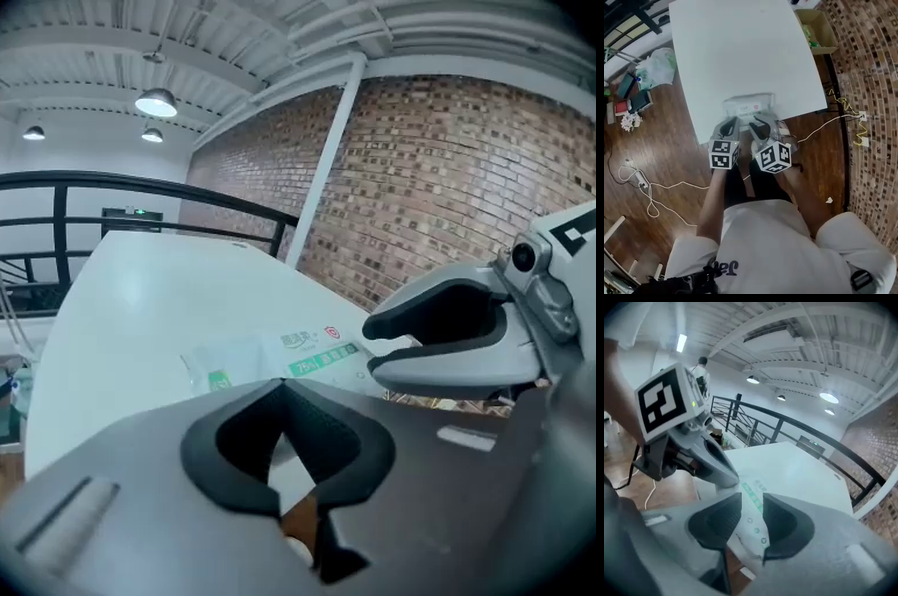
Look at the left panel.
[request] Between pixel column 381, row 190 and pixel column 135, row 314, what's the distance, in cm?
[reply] Around 130.4 cm.
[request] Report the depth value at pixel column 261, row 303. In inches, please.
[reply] Around 13.4 in.
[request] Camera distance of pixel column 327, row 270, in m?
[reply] Around 1.302 m.
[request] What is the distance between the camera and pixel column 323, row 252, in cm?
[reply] Around 130.6 cm.
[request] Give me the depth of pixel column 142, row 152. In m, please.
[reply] Around 2.802 m.
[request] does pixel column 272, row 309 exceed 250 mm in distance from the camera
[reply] Yes.
